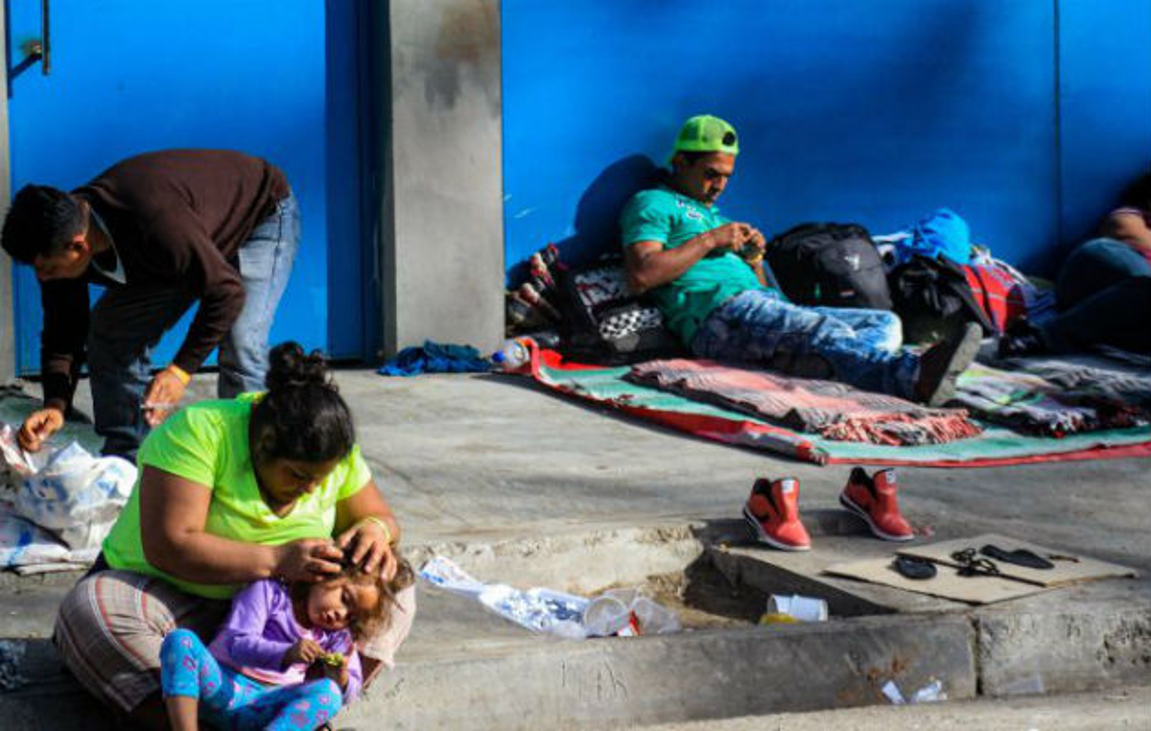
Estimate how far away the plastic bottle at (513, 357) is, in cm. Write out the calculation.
Endpoints: (491, 358), (530, 358)
Actual span ≈ 20.8 cm
Span in the image = 530 - 491 = 39 px
Focal length ≈ 1500 px
Depth = focal length * actual span / span in the image = 1500 * 20.8 / 39 = 800.0 cm
